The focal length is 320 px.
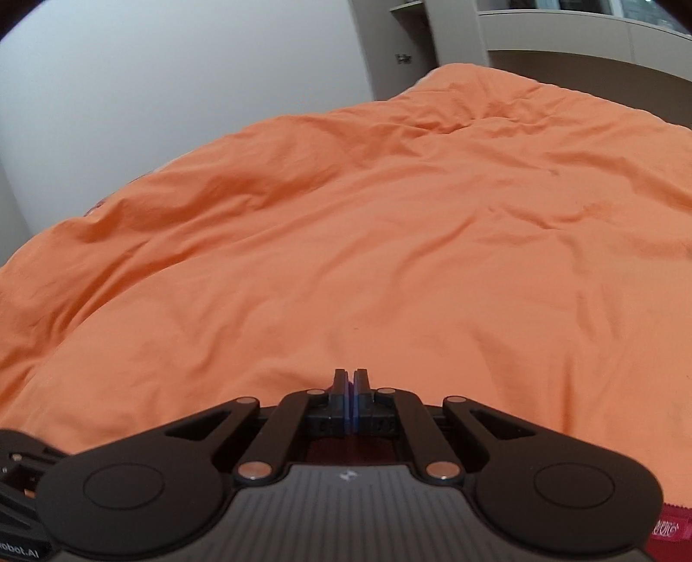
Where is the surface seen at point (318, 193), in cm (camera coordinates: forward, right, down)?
(47.6, -4.8, -16.2)

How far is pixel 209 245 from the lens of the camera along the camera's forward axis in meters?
0.403

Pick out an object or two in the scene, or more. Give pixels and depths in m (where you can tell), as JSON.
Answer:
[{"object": "white wall", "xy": [151, 87], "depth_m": 0.844}, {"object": "red snack packet", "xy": [667, 529]}, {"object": "orange bed cover", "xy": [389, 238], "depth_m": 0.339}]

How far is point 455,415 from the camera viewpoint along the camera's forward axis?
8.0 centimetres

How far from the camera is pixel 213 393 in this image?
238 millimetres

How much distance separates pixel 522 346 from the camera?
203 mm

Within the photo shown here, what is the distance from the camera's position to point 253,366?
0.816 ft

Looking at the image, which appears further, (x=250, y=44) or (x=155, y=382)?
(x=250, y=44)

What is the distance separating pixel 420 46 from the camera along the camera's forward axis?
4.740 ft

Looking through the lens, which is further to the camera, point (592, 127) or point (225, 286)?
point (592, 127)

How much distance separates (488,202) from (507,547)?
421mm

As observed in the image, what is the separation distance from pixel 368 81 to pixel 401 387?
169.2 cm

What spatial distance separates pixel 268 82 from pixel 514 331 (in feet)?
4.627

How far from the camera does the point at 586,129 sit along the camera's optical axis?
461 millimetres

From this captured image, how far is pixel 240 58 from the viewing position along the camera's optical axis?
1.000 metres

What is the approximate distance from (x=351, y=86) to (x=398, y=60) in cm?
37.9

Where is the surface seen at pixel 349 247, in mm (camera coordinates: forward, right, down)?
(339, 0, -55)

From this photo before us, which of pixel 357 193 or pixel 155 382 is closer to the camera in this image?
pixel 155 382
